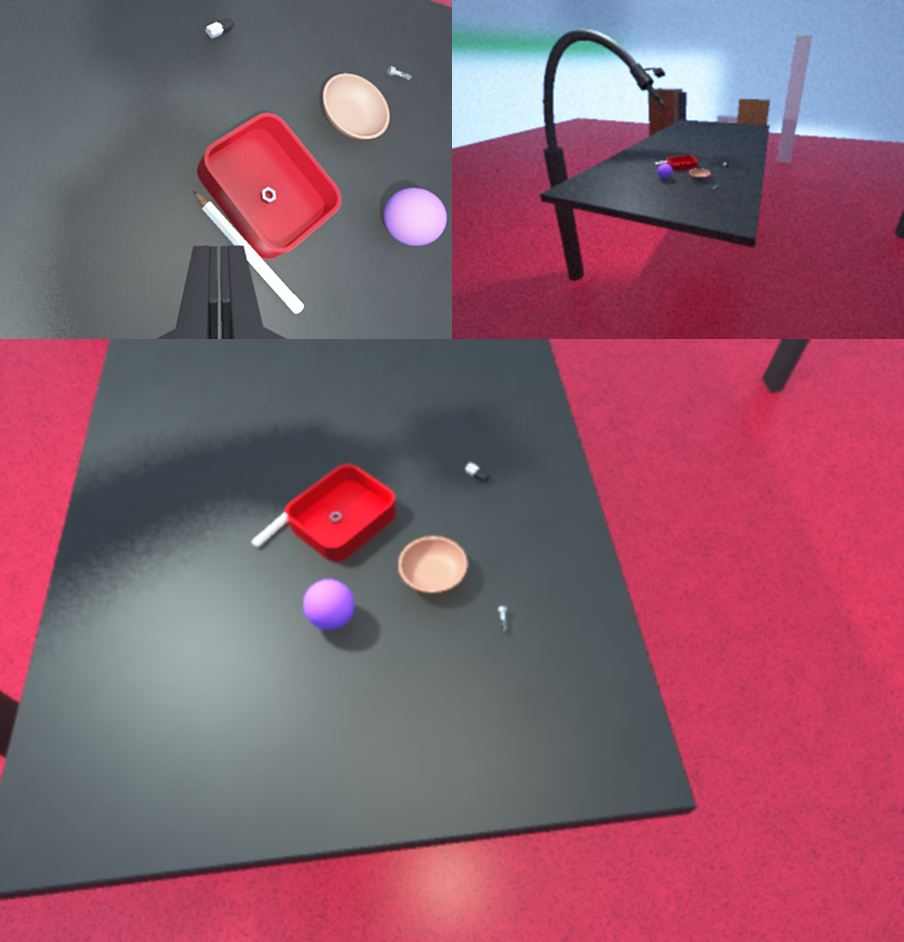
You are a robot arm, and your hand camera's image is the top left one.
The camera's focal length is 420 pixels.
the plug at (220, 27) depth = 466 mm
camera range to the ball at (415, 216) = 395 mm
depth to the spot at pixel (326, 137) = 464 mm
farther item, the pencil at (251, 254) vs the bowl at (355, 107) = the bowl
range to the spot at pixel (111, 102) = 404 mm
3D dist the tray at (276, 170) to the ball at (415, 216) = 136 mm
